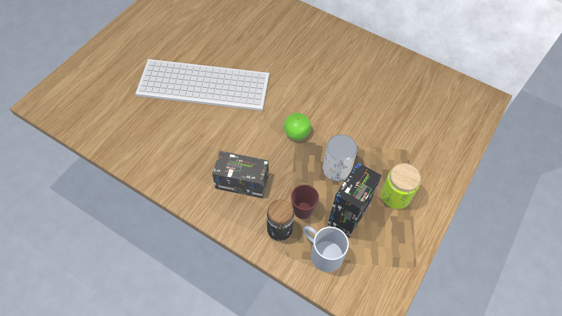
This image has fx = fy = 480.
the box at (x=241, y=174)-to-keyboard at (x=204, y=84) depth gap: 0.21 meters.
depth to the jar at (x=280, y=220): 1.03 meters.
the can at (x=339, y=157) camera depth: 1.12 meters.
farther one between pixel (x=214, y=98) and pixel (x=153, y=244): Pixel (x=153, y=244).
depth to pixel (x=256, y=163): 1.14 meters.
